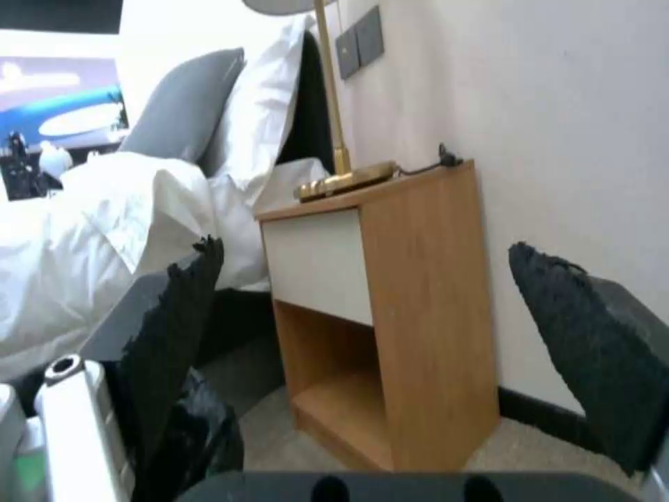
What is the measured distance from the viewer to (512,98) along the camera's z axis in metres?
0.64

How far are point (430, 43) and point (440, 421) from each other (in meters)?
0.61

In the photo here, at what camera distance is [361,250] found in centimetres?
55.0

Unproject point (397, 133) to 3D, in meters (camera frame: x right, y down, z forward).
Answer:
(0.167, -0.233, 0.892)

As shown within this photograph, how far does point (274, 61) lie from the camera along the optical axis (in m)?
1.04

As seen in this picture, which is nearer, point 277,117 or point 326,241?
point 326,241

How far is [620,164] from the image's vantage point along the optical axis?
21.04 inches

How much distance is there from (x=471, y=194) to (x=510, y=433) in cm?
39.6

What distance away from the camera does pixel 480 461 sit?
2.252ft

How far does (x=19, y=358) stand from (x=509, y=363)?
3.207 ft

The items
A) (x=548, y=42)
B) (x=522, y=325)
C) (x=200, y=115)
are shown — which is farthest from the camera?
(x=200, y=115)

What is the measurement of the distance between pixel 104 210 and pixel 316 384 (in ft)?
1.95

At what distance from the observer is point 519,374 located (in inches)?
29.37

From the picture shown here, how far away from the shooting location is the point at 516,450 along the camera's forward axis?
690mm

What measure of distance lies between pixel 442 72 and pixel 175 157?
677 millimetres

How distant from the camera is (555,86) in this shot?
584 mm

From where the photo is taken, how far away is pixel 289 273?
30.39 inches

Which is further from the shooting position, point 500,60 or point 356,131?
point 356,131

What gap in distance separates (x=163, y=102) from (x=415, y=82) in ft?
2.38

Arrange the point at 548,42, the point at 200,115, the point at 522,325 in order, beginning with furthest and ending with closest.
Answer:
the point at 200,115 → the point at 522,325 → the point at 548,42

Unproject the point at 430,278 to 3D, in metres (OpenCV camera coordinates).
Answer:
(0.179, 0.037, 0.629)

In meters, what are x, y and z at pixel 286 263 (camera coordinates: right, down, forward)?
(-0.109, 0.019, 0.776)
